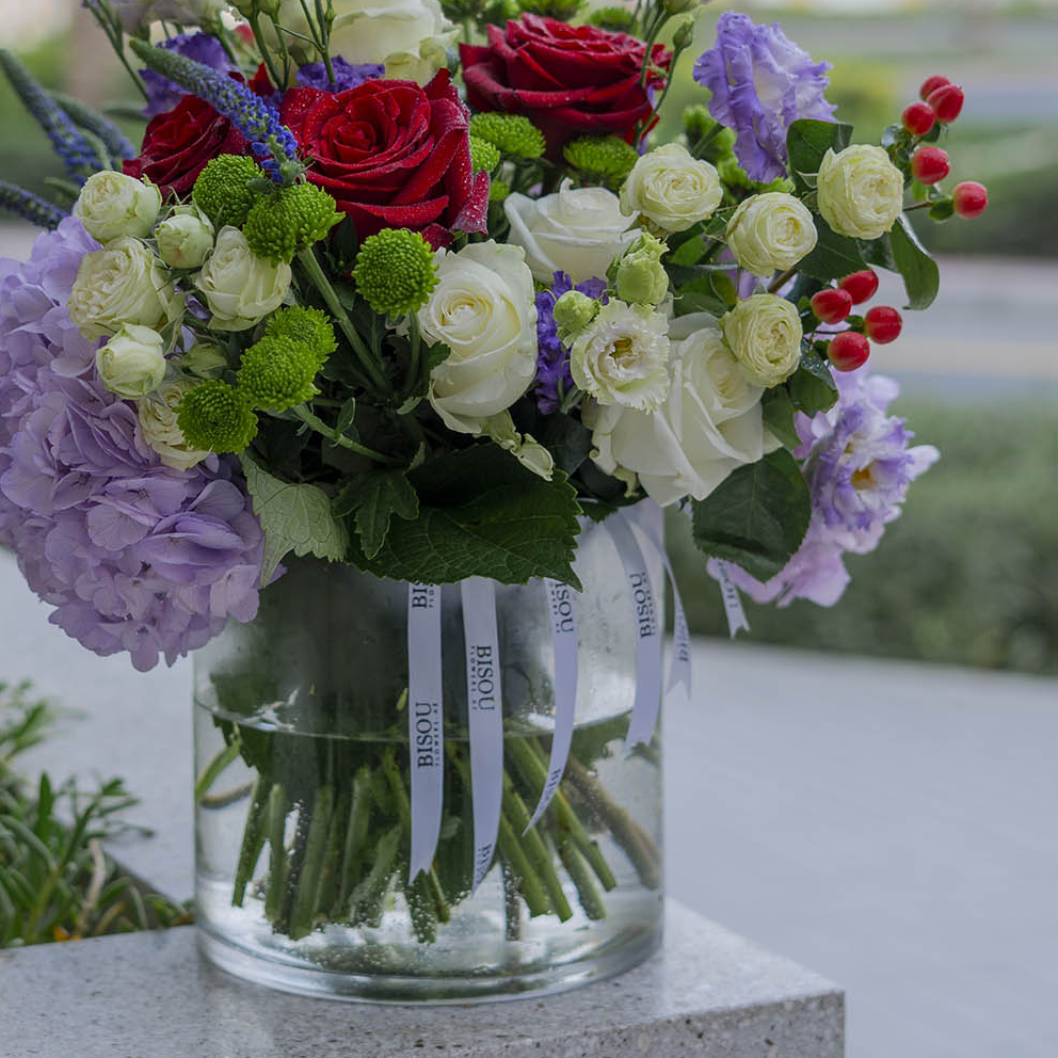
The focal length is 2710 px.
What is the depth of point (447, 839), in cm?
106.5
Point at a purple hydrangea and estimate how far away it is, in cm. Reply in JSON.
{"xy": [85, 476], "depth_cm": 101.2}
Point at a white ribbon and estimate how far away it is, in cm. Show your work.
Location: (483, 716)
Edge pixels: (477, 885), (480, 578)
Span in pixels = √((480 − 477)² + (885 − 578)²) = 307 px
True span ≈ 11.9 cm
Distance from the camera = focal length × true span / span in pixels = 2710 × 11.9 / 307 = 105.0 cm
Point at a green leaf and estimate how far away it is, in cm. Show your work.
Location: (483, 523)
Edge pixels: (389, 532), (577, 513)
Span in pixels = √((577 − 389)² + (532 − 513)²) = 189 px
True span ≈ 7.2 cm
Distance from the camera = focal length × true span / span in pixels = 2710 × 7.2 / 189 = 103.2 cm
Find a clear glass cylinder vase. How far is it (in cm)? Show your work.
Location: (355, 796)
Edge pixels: (199, 782), (660, 814)
Span in pixels = √((660 − 199)² + (814 − 782)²) = 462 px
True span ≈ 18.5 cm
Distance from the camera = focal length × true span / span in pixels = 2710 × 18.5 / 462 = 108.5 cm
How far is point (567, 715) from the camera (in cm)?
106.7
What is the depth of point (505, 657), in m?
1.07
